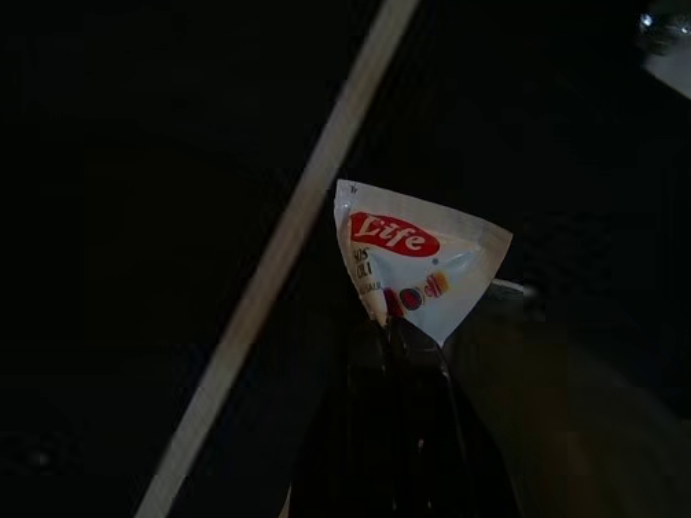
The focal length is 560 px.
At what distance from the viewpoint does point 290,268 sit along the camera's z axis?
56.3 centimetres

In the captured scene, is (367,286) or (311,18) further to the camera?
(311,18)

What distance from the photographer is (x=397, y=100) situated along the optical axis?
1.878 feet

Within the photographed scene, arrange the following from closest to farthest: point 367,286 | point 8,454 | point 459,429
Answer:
point 459,429, point 367,286, point 8,454

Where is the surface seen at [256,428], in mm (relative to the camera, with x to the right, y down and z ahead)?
(-90, 171, 557)

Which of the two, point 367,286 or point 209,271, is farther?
point 209,271

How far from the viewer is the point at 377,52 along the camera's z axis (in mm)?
568

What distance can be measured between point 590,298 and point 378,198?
0.56 metres

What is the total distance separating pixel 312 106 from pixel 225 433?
33.8cm

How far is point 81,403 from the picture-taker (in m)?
0.52

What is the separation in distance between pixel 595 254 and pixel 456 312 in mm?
559

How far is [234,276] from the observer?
1.813 feet

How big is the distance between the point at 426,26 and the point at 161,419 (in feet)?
1.56

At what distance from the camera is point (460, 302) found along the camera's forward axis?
115mm

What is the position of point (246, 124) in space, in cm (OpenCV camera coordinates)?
(-9.6, -13.1, 54.9)

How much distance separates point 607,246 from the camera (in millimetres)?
615

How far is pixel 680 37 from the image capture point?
59.2cm
